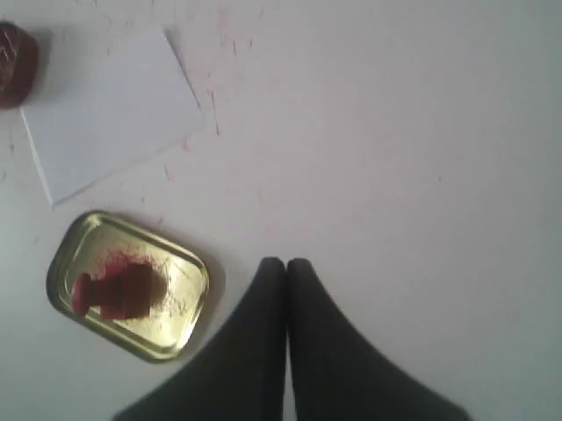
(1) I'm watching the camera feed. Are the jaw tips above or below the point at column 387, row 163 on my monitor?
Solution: below
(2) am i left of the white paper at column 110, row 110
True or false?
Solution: false
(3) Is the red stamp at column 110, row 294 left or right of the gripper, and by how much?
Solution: left by 115 mm
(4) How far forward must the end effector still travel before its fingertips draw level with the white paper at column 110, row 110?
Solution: ~274 mm
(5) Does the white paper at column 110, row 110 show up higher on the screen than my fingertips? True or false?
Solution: true
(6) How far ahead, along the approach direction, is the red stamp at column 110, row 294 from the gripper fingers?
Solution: ~153 mm
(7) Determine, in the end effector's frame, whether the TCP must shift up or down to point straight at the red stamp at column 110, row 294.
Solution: down
